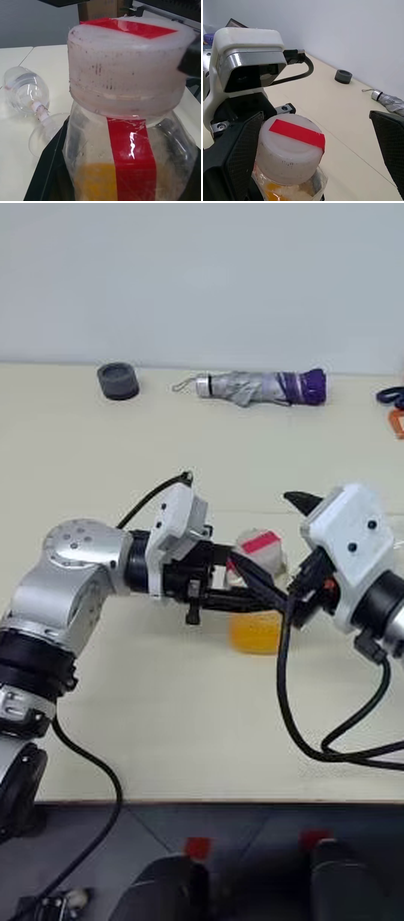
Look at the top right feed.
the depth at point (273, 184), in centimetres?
10.1 centimetres
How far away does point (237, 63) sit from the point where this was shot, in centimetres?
10.0 centimetres
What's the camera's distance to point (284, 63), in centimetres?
12.3 centimetres
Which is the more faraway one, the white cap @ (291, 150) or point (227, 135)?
the white cap @ (291, 150)
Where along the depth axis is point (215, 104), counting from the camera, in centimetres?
14.8 centimetres
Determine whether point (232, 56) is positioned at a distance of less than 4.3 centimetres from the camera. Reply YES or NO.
NO
